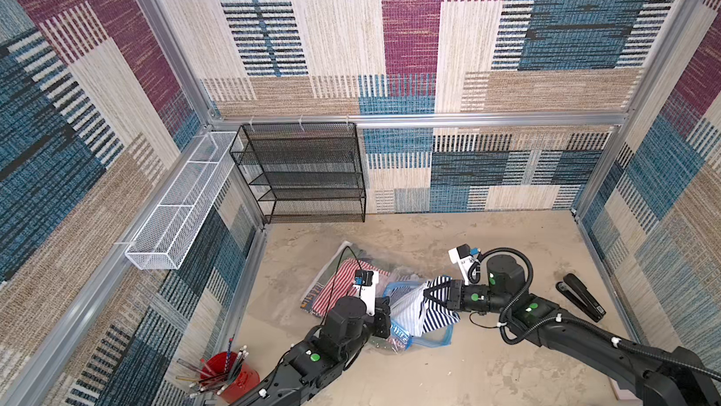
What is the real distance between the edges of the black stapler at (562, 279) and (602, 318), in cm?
14.6
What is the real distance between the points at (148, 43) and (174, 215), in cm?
38.5
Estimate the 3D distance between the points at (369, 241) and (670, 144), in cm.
88.1
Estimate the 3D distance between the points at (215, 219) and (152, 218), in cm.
29.9
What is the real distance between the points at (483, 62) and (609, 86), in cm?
36.1
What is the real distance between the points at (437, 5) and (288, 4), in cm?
33.3
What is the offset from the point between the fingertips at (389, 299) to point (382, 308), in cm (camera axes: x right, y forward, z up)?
-0.7, -9.9, -0.2
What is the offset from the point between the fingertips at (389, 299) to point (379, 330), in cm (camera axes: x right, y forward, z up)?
-1.5, -8.9, -5.1
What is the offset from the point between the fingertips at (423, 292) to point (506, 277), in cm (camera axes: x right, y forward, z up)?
14.7, -15.0, 4.7
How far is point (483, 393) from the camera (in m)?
0.845
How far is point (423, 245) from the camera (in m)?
1.154
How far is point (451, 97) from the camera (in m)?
0.928
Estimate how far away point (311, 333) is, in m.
0.606
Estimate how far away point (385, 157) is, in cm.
108.6
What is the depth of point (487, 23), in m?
0.782
